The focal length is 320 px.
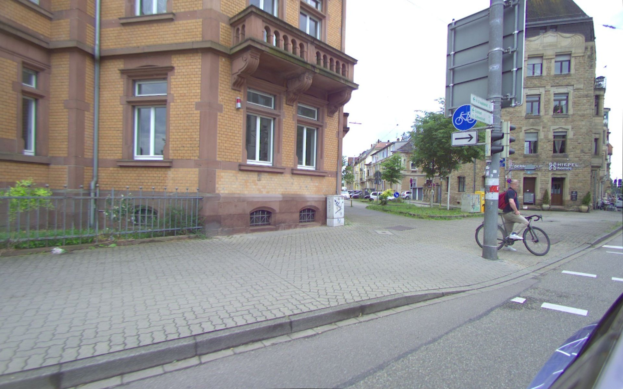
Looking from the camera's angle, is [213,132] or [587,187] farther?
[587,187]

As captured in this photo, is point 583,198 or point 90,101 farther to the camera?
point 583,198

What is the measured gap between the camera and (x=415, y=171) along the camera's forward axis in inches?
2575

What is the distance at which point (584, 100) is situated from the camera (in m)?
29.0

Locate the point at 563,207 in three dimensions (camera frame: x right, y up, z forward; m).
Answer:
(23.40, -1.49, 29.48)

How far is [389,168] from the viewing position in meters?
42.1

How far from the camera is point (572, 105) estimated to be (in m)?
29.3

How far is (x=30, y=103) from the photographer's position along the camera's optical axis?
334 inches

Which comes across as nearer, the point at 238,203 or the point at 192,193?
the point at 192,193

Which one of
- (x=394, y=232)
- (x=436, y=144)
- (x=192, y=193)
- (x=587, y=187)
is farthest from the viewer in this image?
(x=587, y=187)

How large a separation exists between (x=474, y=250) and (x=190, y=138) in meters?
7.66

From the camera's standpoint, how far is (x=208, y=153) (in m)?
8.21

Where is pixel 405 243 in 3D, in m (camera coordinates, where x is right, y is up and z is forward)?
(2.54, -1.31, 8.34)

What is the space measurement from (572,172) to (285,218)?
31442 mm

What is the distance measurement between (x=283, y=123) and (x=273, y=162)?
47.4 inches

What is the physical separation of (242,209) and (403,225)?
606cm

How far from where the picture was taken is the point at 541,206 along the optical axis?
2996cm

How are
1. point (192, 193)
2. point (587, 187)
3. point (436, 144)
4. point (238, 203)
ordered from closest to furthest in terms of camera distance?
point (192, 193) < point (238, 203) < point (436, 144) < point (587, 187)

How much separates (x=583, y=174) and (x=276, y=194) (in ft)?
106

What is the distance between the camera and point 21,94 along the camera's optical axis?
8074 mm

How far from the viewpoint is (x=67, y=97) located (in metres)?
8.43

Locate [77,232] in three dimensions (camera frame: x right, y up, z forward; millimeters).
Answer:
(-5167, -909, 7247)

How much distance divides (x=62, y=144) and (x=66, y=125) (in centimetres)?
50
